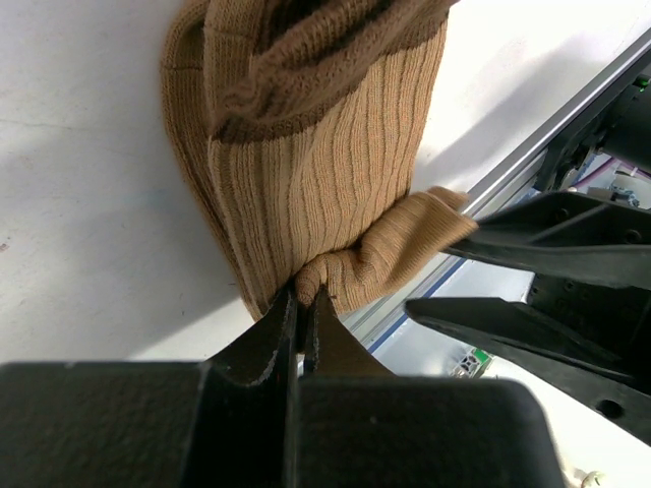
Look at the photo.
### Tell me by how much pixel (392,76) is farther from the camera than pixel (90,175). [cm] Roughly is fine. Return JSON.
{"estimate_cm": 3}

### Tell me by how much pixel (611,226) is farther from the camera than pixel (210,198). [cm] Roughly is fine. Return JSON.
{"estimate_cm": 5}

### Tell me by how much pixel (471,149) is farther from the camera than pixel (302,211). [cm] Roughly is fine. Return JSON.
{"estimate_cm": 9}

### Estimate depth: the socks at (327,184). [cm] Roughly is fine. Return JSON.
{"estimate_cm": 13}

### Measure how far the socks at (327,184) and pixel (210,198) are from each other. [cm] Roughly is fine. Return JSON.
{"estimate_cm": 4}

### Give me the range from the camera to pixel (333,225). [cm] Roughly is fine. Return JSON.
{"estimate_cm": 14}

